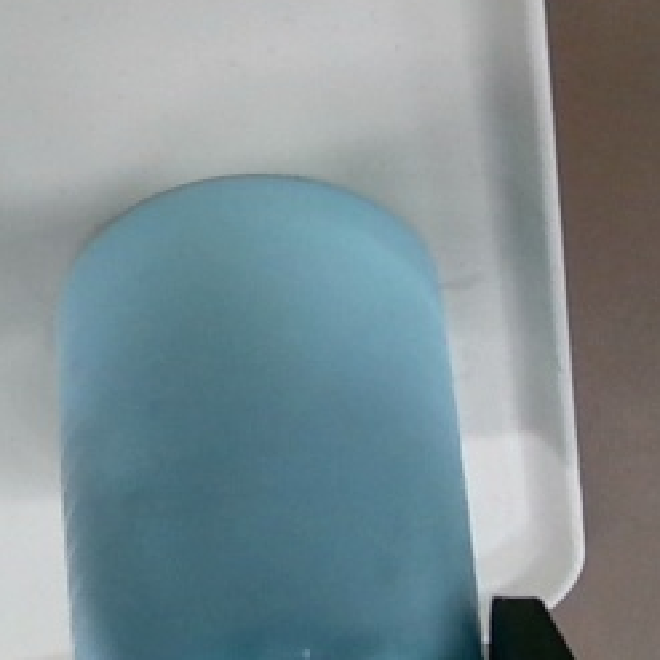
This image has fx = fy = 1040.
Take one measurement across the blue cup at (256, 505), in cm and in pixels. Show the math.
True size ≈ 5.9 cm
Opposite edges: (67, 519), (464, 490)
Size in pixels = √((464 − 67)² + (519 − 490)²) = 398 px
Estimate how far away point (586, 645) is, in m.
0.30
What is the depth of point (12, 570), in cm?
24.9
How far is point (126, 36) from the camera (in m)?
0.16
